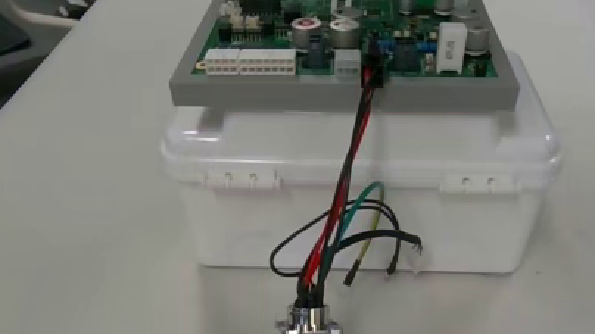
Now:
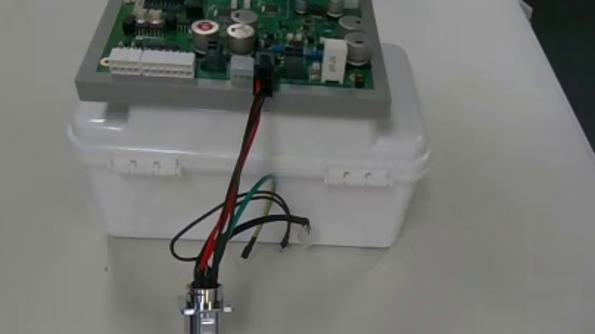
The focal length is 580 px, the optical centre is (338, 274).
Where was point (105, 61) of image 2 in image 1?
[200, 64]
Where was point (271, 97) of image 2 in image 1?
[382, 89]
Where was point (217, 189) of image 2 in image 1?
[319, 202]
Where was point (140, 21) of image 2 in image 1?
[237, 27]
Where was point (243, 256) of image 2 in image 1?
[346, 284]
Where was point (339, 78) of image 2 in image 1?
[457, 67]
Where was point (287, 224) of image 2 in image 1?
[397, 242]
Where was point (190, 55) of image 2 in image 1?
[291, 50]
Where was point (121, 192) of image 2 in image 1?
[214, 211]
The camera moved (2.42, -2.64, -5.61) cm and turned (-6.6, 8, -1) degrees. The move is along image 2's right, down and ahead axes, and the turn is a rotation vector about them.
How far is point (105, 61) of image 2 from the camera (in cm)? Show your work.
Match in image 1: (200, 64)
Lens distortion: small
Without the rotation = (200, 64) rotated by (6.6, -8, 1) degrees = (106, -31)
Disparity in y = -31 - 61 = -92 px
Pixels from centre = -31 - 274 = -305 px
Depth = (focal length * move down - pixels from centre * move ahead) / disparity = (580 * (-2.64) - (-305) * (-5.61)) / (-92) = (-1531.2 - 1711.05) / (-92) = -3242.25 / (-92) = 35.2 cm
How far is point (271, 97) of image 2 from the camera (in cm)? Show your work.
Match in image 1: (382, 89)
Lens distortion: small
Without the rotation = (382, 89) rotated by (6.6, -8, 1) degrees = (305, 13)
Disparity in y = 13 - 97 = -84 px
Pixels from centre = 13 - 274 = -261 px
Depth = (focal length * move down - pixels from centre * move ahead) / disparity = (580 * (-2.64) - (-261) * (-5.61)) / (-84) = (-1531.2 - 1464.21) / (-84) = -2995.41 / (-84) = 35.7 cm
